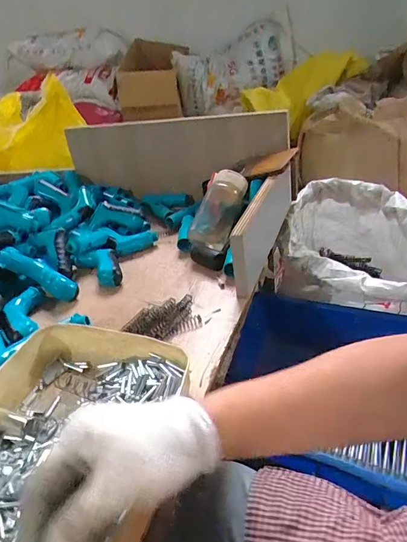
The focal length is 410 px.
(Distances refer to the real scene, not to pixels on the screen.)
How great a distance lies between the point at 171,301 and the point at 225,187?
0.264 metres

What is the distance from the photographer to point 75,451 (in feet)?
0.824

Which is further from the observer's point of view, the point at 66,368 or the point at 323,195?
the point at 323,195

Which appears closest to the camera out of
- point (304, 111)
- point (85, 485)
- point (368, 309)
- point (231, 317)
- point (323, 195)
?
point (85, 485)

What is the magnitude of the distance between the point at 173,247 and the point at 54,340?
323mm

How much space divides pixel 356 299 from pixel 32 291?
1.837 feet

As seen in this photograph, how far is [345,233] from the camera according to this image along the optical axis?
1.072 meters

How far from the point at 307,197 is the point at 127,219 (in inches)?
17.60

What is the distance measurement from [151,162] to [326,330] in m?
0.613

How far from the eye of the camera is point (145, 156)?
104.1 centimetres

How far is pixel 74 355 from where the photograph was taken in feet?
1.791

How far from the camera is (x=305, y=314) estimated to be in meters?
0.764

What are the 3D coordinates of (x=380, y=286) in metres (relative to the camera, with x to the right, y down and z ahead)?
(0.300, 0.026, 0.691)

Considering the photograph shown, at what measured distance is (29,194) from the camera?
3.150ft

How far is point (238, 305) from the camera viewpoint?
612 mm

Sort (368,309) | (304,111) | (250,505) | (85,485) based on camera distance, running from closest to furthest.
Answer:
(85,485) → (250,505) → (368,309) → (304,111)

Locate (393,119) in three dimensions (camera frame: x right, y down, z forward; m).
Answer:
(0.774, -0.617, 1.658)

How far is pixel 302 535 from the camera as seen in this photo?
0.455 meters

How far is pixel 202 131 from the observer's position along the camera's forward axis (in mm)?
900

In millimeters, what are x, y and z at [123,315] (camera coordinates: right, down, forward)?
(-125, 70, 637)

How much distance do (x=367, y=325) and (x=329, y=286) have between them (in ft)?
0.313

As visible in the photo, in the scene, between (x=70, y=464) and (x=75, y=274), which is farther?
(x=75, y=274)

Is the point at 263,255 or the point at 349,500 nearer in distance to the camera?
the point at 349,500
